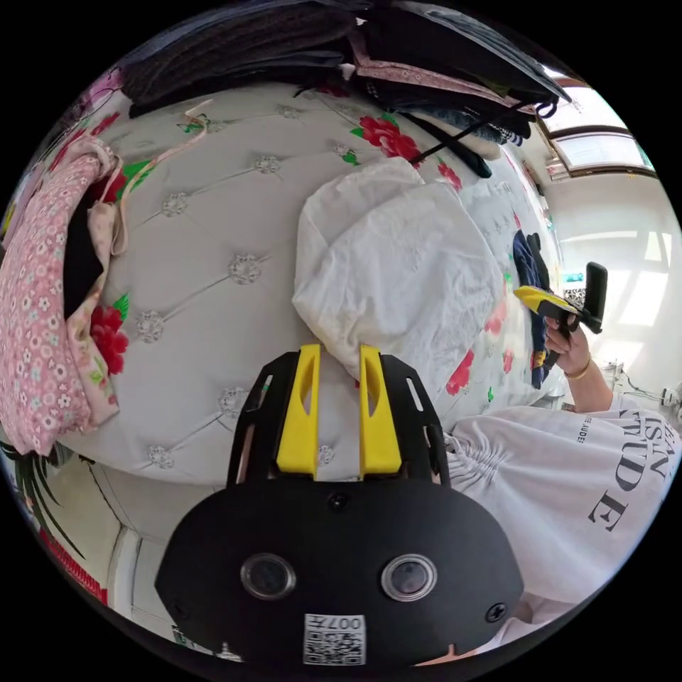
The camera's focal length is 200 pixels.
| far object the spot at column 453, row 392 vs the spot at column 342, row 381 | The spot at column 453, row 392. |
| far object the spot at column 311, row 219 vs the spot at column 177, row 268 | The spot at column 311, row 219. |
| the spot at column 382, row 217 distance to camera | 0.254 m. |
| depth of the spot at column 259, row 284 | 0.261 m. |
